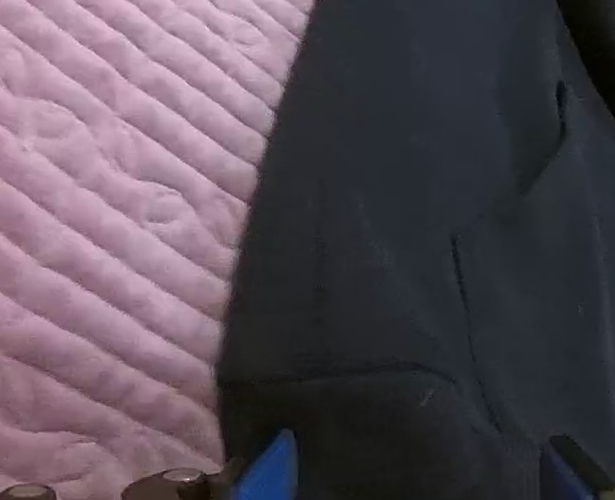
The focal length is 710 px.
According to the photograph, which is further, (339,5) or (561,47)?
(561,47)

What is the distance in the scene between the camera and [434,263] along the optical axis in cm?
21.9

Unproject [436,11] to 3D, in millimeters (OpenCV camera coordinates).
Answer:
(50, -97, 275)

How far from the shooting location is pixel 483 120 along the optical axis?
0.27 meters

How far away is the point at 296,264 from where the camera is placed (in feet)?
0.60

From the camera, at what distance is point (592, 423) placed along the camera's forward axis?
23.6cm

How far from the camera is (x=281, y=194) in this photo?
0.19 meters

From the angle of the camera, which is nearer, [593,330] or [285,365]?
[285,365]

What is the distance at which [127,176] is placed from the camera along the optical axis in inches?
6.43

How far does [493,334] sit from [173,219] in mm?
113

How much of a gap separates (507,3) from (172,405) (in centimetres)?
25.7

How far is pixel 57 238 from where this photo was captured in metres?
0.15

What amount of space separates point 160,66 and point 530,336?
149 millimetres

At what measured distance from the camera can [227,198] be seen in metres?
0.18

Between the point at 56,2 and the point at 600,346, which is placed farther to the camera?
the point at 600,346

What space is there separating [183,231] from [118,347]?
3.4 centimetres

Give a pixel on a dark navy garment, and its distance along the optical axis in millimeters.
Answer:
(503, 170), 264 millimeters

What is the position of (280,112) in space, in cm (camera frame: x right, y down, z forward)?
(-0.8, -3.9, 20.4)
